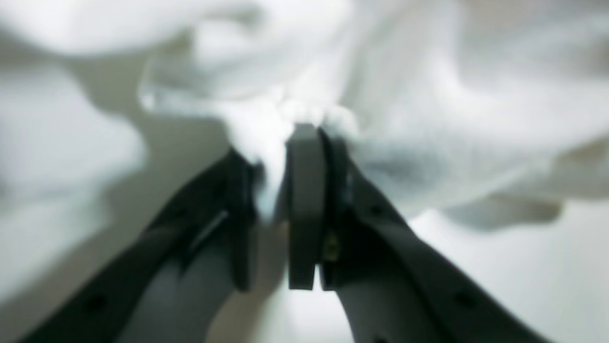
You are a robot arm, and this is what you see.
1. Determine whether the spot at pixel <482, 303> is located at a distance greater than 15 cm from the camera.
No.
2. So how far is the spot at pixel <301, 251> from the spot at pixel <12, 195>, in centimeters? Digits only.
9.9
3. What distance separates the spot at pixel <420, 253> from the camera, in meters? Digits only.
0.072
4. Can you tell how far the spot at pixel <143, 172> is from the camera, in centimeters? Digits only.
13.3
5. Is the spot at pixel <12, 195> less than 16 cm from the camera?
Yes.
